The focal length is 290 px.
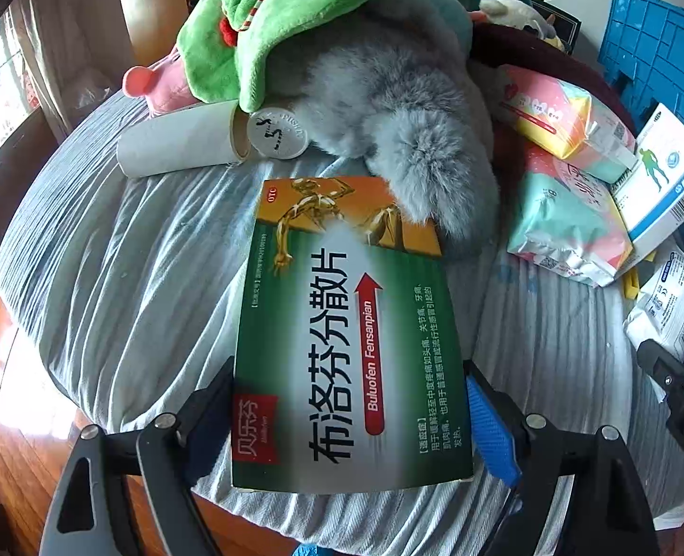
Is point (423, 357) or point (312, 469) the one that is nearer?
point (312, 469)

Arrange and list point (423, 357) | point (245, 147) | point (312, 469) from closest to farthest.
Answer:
point (312, 469), point (423, 357), point (245, 147)

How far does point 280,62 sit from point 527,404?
0.652ft

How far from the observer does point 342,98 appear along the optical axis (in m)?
0.123

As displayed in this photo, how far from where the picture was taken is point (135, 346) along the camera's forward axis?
11.3cm

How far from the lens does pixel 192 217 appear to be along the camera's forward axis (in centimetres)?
15.7

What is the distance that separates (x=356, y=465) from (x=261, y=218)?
10.3 cm

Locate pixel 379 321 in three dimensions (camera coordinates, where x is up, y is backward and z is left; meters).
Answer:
(-0.015, -0.101, -0.013)

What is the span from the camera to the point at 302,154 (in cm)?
18.4

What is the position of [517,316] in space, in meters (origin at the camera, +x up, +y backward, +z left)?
(-0.018, -0.121, -0.083)

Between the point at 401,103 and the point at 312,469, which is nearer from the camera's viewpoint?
the point at 312,469

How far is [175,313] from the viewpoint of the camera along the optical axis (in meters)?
0.125

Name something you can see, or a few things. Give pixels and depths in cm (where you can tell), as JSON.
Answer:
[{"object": "grey plush", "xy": [397, 118], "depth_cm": 11.8}, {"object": "white tube", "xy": [183, 141], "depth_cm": 15.9}, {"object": "grey striped cloth", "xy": [135, 270], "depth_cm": 13.8}, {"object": "green plush", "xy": [278, 23]}]

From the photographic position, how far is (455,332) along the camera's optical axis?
3.97 inches

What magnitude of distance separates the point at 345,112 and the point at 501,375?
143mm

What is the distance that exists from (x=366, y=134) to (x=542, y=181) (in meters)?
0.094

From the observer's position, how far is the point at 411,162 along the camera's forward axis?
0.117 metres

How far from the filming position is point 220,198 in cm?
16.4
